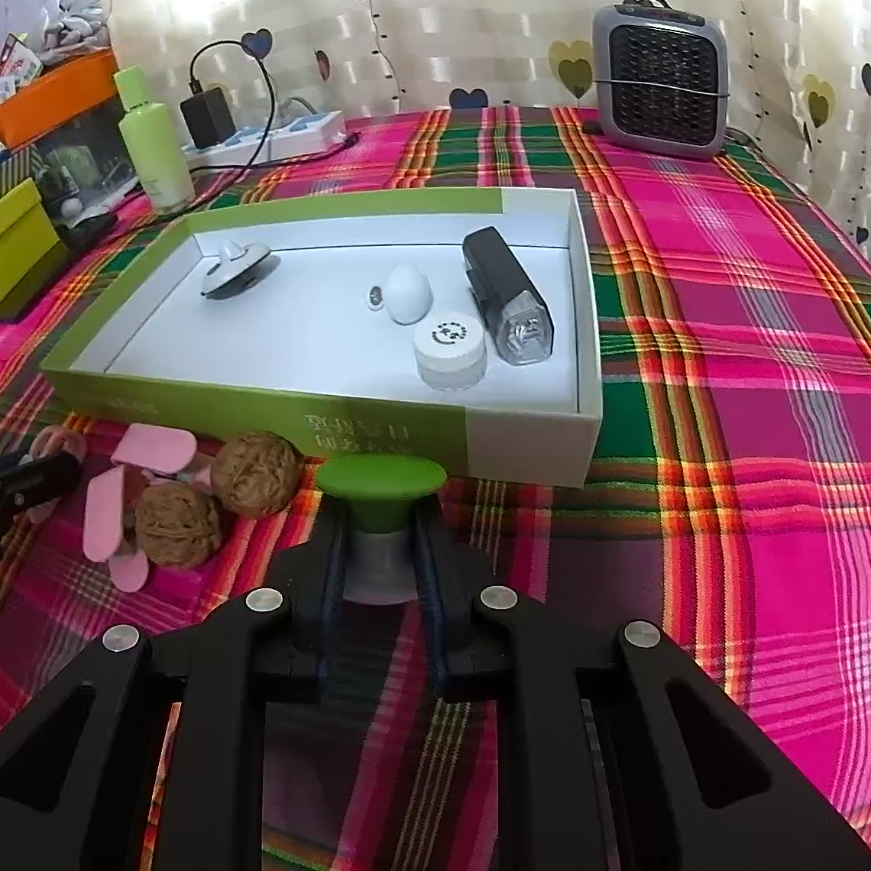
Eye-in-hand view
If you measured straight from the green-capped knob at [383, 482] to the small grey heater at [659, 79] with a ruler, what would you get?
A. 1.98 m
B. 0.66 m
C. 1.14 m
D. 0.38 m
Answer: D
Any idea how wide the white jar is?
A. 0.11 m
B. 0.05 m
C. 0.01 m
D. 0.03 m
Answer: D
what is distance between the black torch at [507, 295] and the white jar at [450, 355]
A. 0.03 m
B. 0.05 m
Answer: A
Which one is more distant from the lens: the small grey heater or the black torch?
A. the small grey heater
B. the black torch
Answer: A
